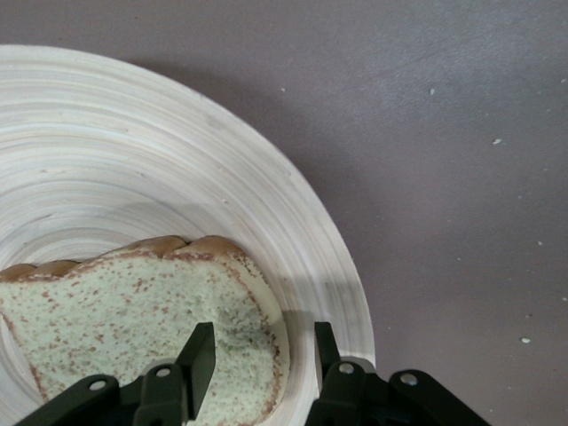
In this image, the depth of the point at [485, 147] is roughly 0.180 m.
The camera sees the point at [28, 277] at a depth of 0.170 m.
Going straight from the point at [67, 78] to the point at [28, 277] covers 0.100 m.
